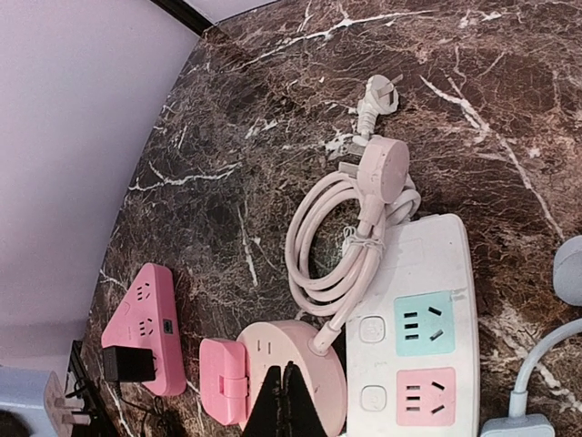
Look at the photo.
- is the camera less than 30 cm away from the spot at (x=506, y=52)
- yes
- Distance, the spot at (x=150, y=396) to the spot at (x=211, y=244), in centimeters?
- approximately 21.3 cm
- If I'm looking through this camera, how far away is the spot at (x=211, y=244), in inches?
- approximately 12.7 in
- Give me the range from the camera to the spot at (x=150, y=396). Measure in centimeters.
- approximately 32.1 cm
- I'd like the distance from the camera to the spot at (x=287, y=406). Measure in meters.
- approximately 0.069 m
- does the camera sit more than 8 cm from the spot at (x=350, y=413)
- yes
